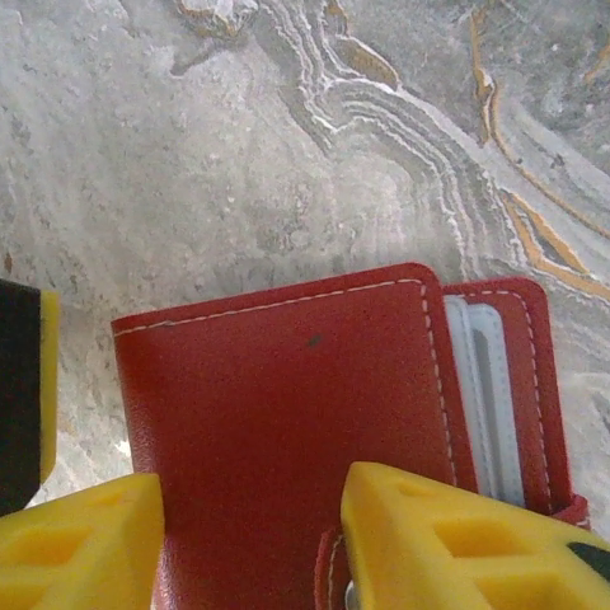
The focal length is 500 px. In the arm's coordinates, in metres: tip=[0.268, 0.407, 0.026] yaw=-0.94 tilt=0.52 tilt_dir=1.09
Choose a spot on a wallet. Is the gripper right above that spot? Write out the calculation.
Wallet: at (275, 420)
Where the gripper would land: (256, 492)
Error right in the image ≈ 0.004 m
Error up in the image ≈ 0.013 m
Image right, in the arm's axes = (cos(yaw), sin(yaw)) = (cos(-0.94), sin(-0.94)) = (0.590, -0.808)
Image up, in the arm's axes = (-sin(yaw), cos(yaw)) = (0.808, 0.590)
Move = error right × image right + error up × image up = 0.004 × (0.590, -0.808) + 0.013 × (0.808, 0.590) = (0.013, 0.004) m
Goal = tip + move = (0.268, 0.407) + (0.013, 0.004) = (0.281, 0.411) m
Distance to move = √(0.013² + 0.004²) = 0.014 m
Lined up (within 0.02 m)? 0.014 < 0.02, so yes
